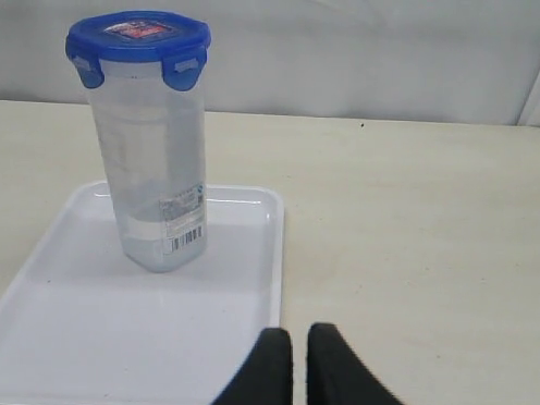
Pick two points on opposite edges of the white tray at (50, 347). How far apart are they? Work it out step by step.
Physical size ≈ 20.2 cm
Edge pixels: (1, 299), (281, 310)
Apparent size = √((281 - 1)² + (310 - 299)²) = 280 px
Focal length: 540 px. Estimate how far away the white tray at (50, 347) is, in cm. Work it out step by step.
Distance from the camera = focal length × physical size / apparent size = 540 × 20.2 / 280 = 39.0 cm
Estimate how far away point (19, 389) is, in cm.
33.6
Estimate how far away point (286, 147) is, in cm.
63.4
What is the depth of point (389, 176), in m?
0.586
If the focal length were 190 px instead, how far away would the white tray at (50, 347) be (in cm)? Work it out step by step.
Distance from the camera = focal length × physical size / apparent size = 190 × 20.2 / 280 = 13.7 cm
